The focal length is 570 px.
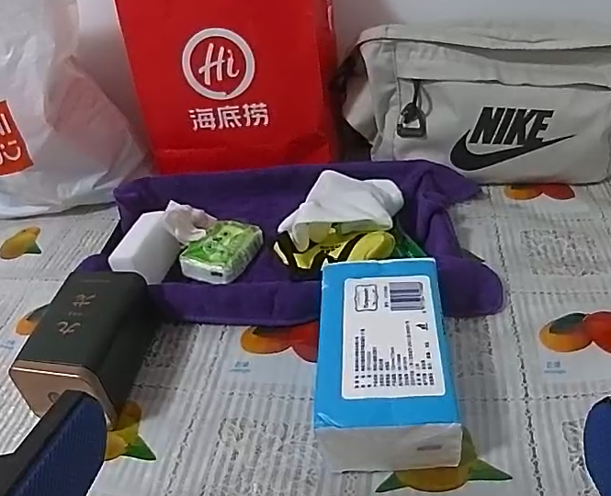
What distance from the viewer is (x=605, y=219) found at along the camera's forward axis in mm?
553

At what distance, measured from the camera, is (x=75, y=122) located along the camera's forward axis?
2.033 ft

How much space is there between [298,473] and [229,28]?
456 millimetres

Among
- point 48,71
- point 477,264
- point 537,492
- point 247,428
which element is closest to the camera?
point 537,492

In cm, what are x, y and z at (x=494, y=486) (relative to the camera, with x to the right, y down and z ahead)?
(12.1, 15.6, 33.1)

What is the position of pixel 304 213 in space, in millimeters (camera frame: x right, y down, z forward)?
(-1, -30, 497)

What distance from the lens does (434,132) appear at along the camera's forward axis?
60.4 centimetres

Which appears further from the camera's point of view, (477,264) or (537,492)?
(477,264)

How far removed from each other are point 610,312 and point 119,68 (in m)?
0.687

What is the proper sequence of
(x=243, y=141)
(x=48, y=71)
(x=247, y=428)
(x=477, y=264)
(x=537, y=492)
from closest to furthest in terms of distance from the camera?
(x=537, y=492)
(x=247, y=428)
(x=477, y=264)
(x=48, y=71)
(x=243, y=141)

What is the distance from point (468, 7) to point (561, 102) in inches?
7.47

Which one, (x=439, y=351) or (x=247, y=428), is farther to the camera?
(x=247, y=428)

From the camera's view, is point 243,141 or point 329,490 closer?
point 329,490

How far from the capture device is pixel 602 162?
595mm

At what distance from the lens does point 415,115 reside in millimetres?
607

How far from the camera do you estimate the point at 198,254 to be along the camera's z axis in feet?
1.754

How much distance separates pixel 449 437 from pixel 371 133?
0.425 metres

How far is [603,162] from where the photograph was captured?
596 mm

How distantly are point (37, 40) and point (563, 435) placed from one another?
2.083 ft

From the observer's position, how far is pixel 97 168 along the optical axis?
662 mm

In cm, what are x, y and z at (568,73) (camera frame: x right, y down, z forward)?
(29.2, -19.6, 56.3)

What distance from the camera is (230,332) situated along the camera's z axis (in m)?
0.484

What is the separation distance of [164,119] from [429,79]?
0.318m
